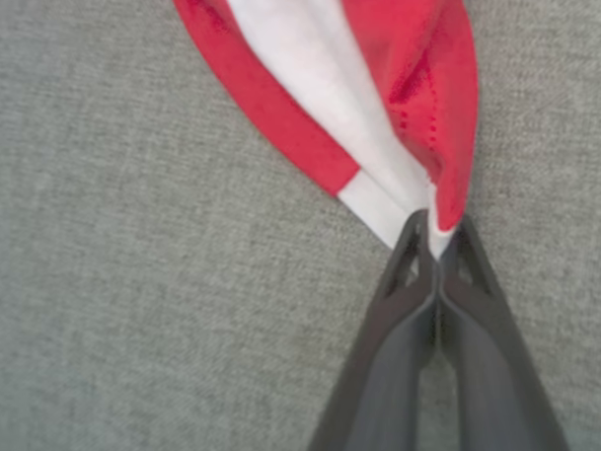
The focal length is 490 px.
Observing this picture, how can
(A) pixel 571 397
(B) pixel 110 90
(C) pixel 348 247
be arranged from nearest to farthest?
(A) pixel 571 397 < (C) pixel 348 247 < (B) pixel 110 90

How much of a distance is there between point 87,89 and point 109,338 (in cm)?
5.9

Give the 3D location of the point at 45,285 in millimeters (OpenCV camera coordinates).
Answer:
(-55, 13, 125)

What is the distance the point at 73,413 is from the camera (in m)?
0.12

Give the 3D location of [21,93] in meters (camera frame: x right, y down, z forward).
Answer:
(-0.069, -0.034, 0.138)

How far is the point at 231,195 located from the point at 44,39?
74mm

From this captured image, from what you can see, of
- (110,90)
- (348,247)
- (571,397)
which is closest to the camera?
(571,397)

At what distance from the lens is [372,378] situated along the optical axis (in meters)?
0.07

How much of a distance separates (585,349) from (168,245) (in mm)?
83

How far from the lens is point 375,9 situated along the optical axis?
90mm

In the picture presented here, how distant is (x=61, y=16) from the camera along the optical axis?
0.452ft

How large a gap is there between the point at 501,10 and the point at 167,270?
86 millimetres

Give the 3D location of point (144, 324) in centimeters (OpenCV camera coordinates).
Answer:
(-3.1, 2.0, 11.1)

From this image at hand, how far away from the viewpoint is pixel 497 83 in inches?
3.33

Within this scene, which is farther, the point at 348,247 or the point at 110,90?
the point at 110,90

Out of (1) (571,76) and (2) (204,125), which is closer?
(1) (571,76)

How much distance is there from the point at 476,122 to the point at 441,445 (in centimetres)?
5.7

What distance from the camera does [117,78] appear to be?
12.5cm

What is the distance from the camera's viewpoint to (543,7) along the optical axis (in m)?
0.08

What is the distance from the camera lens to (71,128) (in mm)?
129

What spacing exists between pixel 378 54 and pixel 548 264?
5.0 centimetres

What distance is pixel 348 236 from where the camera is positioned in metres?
0.09

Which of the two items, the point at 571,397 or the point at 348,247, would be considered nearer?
the point at 571,397
